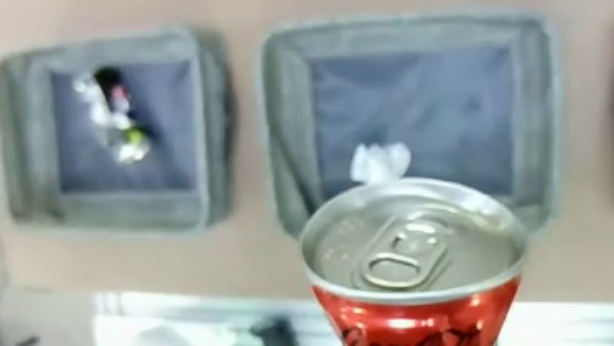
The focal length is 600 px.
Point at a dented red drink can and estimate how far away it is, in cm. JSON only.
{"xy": [415, 261], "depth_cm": 12.0}
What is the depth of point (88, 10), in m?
0.650
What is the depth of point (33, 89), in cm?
66.8
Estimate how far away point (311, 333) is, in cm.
88.9
